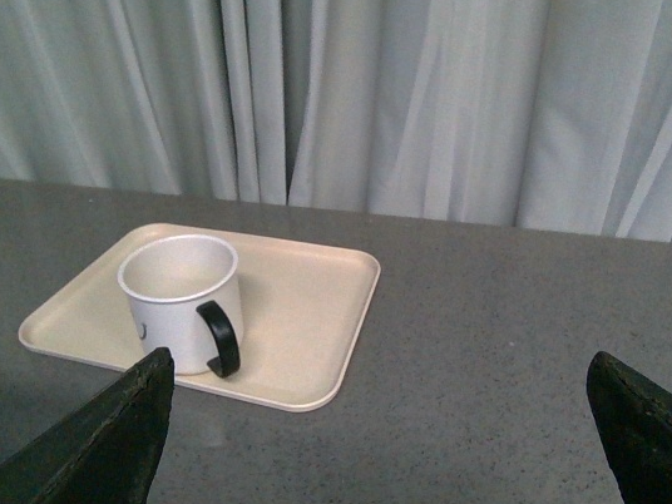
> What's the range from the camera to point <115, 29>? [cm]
Approx. 59.6 centimeters
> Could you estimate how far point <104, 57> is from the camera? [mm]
Approx. 646 millimeters
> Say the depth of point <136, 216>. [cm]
Approx. 67.7 centimeters
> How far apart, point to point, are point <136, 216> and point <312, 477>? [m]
Approx. 0.468 meters
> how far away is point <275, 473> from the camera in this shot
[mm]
Approx. 344 millimeters
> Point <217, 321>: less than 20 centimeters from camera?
No
